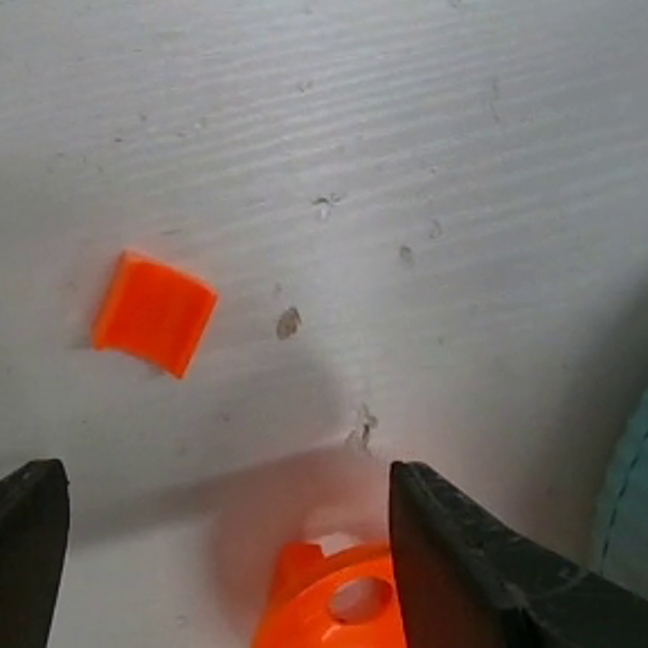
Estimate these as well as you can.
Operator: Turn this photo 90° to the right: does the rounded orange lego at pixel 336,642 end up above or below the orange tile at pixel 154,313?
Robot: below
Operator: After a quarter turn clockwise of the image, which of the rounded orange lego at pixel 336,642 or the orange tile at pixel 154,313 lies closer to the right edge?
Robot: the orange tile
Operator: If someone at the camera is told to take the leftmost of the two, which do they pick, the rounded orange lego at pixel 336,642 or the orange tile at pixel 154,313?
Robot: the orange tile
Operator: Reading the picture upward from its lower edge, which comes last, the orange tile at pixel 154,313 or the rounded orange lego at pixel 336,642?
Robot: the orange tile
